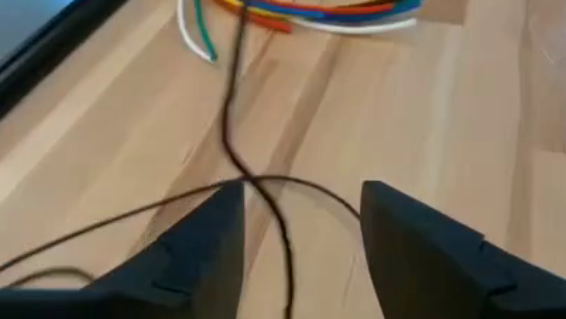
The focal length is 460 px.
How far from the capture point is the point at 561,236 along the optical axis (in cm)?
21.8

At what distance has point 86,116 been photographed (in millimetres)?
287

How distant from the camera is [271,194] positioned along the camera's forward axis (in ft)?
0.79

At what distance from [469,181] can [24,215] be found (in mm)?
234

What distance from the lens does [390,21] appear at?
334 mm

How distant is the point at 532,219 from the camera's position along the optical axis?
225 millimetres

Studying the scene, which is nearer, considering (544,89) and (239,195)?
(239,195)

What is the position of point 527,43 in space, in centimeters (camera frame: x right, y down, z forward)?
(16.3, -7.8, 31.2)

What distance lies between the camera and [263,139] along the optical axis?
0.27 meters

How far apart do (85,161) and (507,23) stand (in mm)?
299

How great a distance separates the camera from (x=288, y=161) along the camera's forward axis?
10.01 inches

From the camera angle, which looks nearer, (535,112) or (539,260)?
(539,260)

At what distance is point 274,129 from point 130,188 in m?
0.09

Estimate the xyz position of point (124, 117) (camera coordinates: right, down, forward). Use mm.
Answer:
(-101, -26, 284)

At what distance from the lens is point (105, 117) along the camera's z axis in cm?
28.5

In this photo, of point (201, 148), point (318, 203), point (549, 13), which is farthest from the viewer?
point (549, 13)

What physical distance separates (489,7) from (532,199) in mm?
176

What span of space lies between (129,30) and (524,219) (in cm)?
29.8

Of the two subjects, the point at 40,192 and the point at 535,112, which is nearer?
the point at 40,192

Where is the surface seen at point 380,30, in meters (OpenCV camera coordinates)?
(0.069, -0.092, 0.324)

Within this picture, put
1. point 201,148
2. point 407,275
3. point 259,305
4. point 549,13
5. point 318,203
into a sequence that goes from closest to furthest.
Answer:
point 407,275 < point 259,305 < point 318,203 < point 201,148 < point 549,13

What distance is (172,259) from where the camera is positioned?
6.8 cm

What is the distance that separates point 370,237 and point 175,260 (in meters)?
0.04
